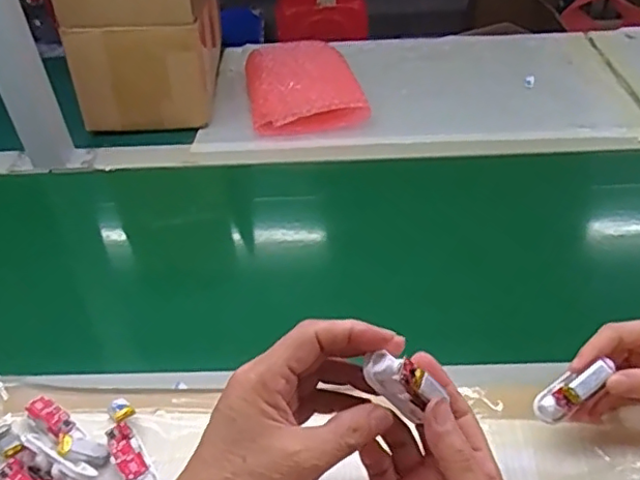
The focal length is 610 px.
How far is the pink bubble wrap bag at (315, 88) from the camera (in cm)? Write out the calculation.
Edges: (247, 94), (365, 94)
Actual size ~ 15.9 cm
Apparent size = 365 - 247 = 118 px
Depth = focal length * actual size / apparent size = 610 * 15.9 / 118 = 82.2 cm
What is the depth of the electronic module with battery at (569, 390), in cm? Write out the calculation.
Edges: (537, 417), (610, 359)
Actual size ~ 6.1 cm
Apparent size = sqrt((610 - 537)**2 + (417 - 359)**2) = 93 px
Depth = focal length * actual size / apparent size = 610 * 6.1 / 93 = 40.0 cm
